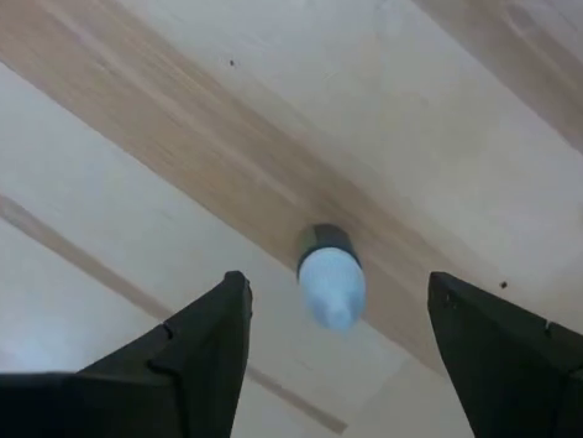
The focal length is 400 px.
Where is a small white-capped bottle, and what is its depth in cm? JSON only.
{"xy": [330, 269], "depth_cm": 10.4}
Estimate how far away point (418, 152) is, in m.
0.13
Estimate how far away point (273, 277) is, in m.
0.14
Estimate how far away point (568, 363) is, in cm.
6.0
